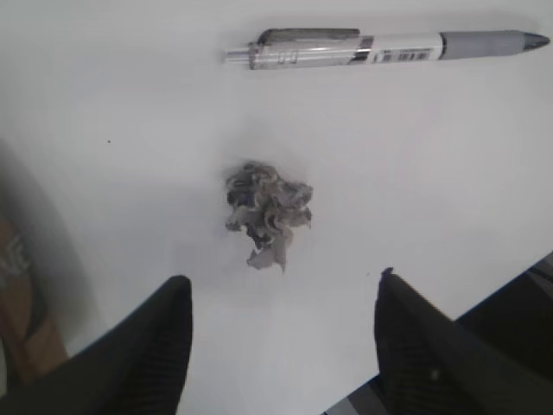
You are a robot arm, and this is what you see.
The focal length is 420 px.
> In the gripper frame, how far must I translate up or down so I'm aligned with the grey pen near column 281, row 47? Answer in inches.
2.6 up
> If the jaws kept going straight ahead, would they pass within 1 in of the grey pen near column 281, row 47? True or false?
False.
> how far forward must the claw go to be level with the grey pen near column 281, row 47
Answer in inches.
3.3
